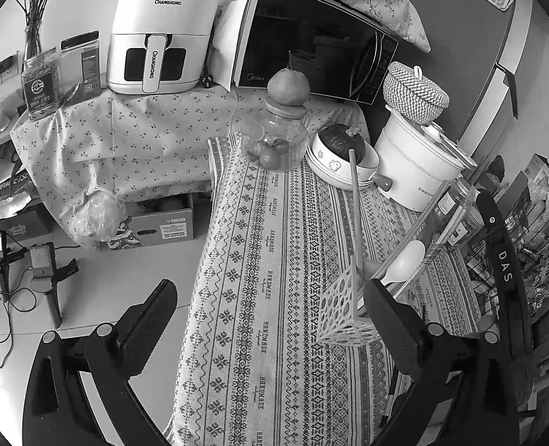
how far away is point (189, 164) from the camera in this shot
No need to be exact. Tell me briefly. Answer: 21 inches from the camera.
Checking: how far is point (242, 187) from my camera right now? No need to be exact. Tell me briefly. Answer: Roughly 16 inches from the viewpoint.
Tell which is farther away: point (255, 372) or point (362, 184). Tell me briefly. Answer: Point (362, 184) is further away.
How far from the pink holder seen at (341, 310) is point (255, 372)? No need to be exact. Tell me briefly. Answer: It comes to 5 inches.
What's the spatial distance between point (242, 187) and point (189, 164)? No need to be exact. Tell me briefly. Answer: Best guess: 9 inches.
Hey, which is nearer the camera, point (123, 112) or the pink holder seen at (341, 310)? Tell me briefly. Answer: Going with the pink holder seen at (341, 310).
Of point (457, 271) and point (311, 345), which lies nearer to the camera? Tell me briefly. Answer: Point (311, 345).
